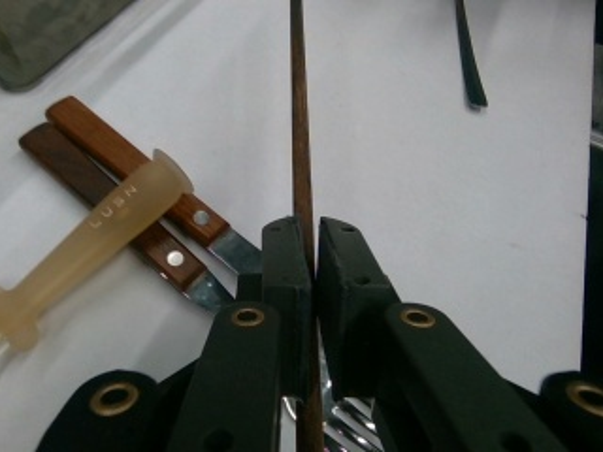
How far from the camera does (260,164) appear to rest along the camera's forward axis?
0.185 meters

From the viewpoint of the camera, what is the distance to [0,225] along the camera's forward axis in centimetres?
14.9

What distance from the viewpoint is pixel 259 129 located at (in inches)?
7.68

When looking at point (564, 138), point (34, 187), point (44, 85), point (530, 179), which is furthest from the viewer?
point (564, 138)

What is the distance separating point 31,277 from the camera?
0.412 ft

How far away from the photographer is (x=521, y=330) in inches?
6.53

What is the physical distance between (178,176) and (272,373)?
10.3 centimetres

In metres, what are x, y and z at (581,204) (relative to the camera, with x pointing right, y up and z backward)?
(0.134, 0.010, -0.206)

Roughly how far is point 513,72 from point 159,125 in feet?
0.683

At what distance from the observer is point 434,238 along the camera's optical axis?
181mm

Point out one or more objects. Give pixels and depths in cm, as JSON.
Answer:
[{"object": "chopstick", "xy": [302, 142], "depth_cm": 11.1}]

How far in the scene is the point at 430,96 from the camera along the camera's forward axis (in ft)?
0.748

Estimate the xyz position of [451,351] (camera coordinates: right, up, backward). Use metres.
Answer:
(0.022, -0.019, -0.064)

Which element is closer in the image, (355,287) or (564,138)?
(355,287)

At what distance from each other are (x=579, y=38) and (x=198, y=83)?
0.833 feet

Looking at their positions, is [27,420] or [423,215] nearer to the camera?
[27,420]

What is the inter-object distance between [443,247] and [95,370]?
14.3 centimetres

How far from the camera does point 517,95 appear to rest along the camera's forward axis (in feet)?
0.791
